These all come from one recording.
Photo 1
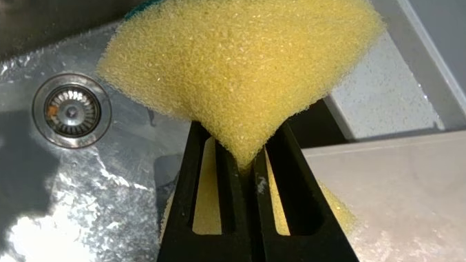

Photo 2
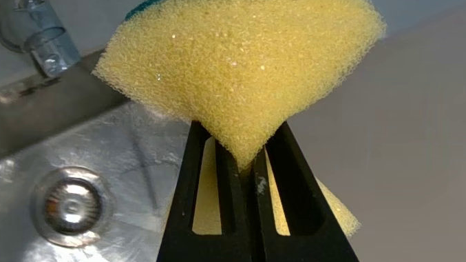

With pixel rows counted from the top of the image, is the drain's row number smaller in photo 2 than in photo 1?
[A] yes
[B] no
[B] no

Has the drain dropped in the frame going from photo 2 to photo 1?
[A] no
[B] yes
[A] no

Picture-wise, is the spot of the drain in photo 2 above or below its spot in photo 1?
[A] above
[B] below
[B] below

